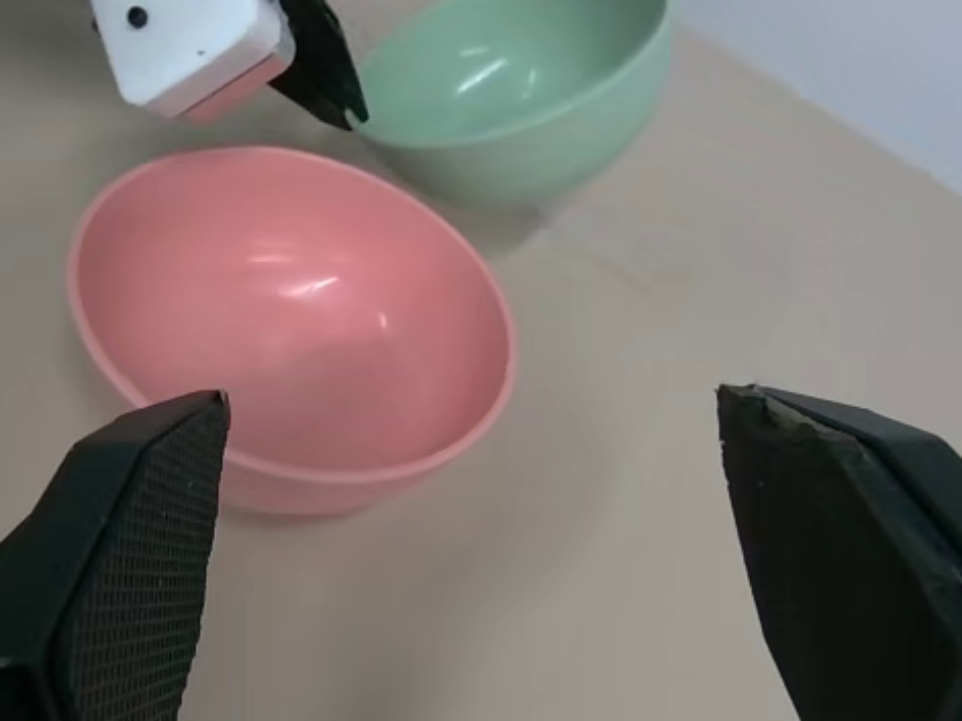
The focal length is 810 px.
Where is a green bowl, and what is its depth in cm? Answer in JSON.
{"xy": [515, 90], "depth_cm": 37.7}
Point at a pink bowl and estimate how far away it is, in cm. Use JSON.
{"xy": [274, 276], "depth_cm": 29.5}
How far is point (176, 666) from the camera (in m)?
0.081
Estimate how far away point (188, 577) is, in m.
0.086
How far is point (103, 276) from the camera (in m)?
0.236
